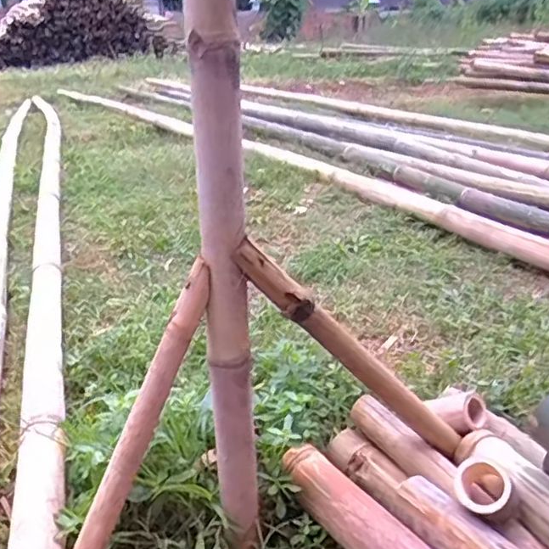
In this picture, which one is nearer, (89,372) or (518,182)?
(89,372)

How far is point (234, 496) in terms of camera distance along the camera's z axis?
2.652 feet

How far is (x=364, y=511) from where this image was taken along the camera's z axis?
799 millimetres

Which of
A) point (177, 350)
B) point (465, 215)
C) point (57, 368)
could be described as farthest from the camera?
point (465, 215)

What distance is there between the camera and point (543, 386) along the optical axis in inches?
42.29

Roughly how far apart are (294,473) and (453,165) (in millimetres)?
1756

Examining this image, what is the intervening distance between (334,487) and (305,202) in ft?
4.751

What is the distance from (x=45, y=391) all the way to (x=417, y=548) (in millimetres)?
696

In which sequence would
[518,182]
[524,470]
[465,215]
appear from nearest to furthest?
[524,470] < [465,215] < [518,182]

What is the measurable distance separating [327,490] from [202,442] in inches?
8.58

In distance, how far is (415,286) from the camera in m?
1.511

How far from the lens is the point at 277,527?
81.4cm

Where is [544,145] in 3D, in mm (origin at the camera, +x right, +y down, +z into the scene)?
(1106, -529, 2279)

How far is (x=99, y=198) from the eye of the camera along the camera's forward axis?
2.206 metres

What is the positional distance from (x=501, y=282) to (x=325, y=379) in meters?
0.656

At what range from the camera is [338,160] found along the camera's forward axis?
2.503 meters

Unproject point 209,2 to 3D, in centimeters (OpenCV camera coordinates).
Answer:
(-6.8, -28.1, 57.4)

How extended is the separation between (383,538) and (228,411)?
0.270 m

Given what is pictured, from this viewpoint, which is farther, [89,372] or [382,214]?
[382,214]

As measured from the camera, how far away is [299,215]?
6.691 feet

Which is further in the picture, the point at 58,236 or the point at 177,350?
the point at 58,236

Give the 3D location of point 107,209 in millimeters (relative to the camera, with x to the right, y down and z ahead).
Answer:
(-633, -247, 2097)

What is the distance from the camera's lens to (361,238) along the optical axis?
6.022 feet
